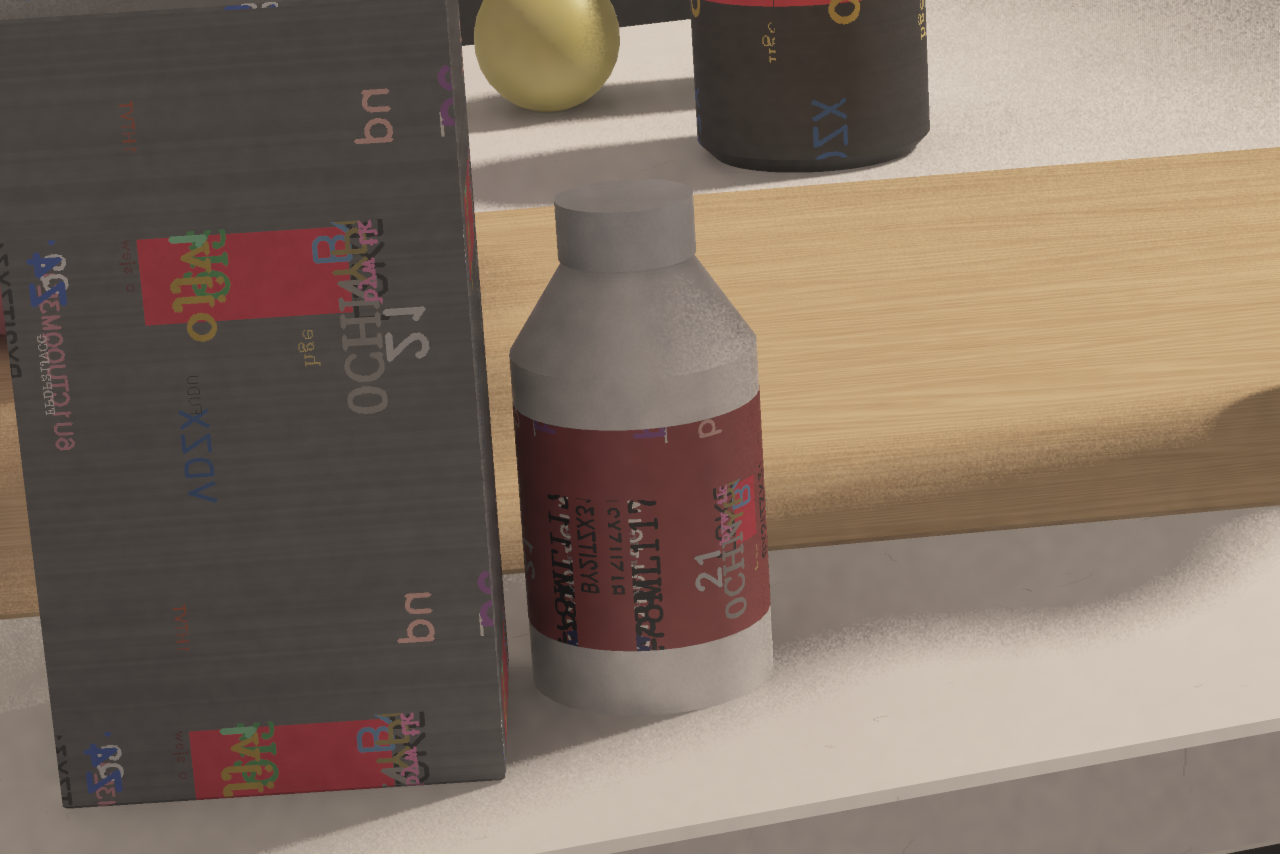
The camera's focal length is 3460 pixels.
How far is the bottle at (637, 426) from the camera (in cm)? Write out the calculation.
Real size ~ 11.6 cm
Endpoints: (622, 179), (655, 714)
Apparent size = sqrt((655 - 622)**2 + (714 - 179)**2) = 536 px
Distance from the camera = focal length * real size / apparent size = 3460 * 11.6 / 536 = 74.9 cm
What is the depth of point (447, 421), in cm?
69.8
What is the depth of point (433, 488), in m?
0.702
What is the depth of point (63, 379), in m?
0.693
